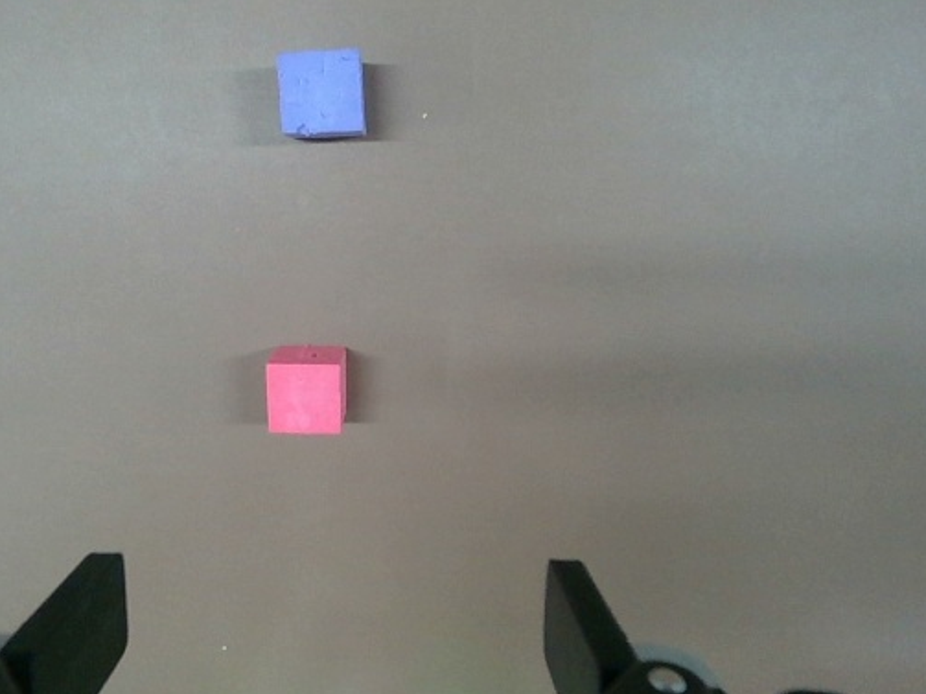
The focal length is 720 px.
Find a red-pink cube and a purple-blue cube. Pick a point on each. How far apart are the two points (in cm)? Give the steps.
Red-pink cube: at (304, 376), depth ~ 57.6 cm
Purple-blue cube: at (321, 81), depth ~ 52.8 cm
Gap across the image ~ 22.2 cm
Depth gap = 57.6 - 52.8 = 4.8 cm
Distance = sqrt(gap across the image**2 + depth gap**2) = sqrt(22.2**2 + 4.8**2) = 22.7 cm
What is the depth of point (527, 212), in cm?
60.2
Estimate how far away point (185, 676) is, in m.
0.705
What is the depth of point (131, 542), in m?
0.675
